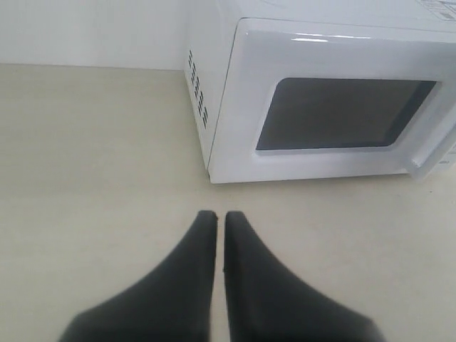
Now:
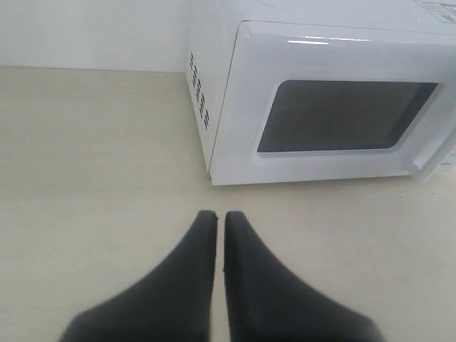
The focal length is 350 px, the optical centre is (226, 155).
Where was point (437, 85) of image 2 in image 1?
[435, 83]
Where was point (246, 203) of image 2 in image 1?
[245, 202]
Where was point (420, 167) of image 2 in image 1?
[418, 165]
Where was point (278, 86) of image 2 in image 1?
[277, 84]
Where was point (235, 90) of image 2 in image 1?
[234, 88]
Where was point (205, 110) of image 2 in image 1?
[204, 107]
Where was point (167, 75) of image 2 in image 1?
[165, 73]
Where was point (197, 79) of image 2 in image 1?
[196, 77]
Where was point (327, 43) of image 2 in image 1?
[326, 40]
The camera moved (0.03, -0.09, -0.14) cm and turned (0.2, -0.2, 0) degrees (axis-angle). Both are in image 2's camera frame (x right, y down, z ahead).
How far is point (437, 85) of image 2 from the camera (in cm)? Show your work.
Same point in image 1: (435, 83)
Lens distortion: small
Corrected for the turn = (435, 83) rotated by (-0.2, 0.2, 0) degrees = (437, 84)
Shift in y = 84 - 85 = -1 px, too small to triangulate
Estimated depth: about 44.6 cm
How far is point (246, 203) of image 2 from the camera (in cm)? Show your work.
Same point in image 1: (245, 202)
Lens distortion: small
Corrected for the turn = (245, 202) rotated by (-0.2, 0.2, 0) degrees = (246, 203)
Shift in x = 246 - 246 = 0 px, too small to triangulate
Estimated depth: about 51.4 cm
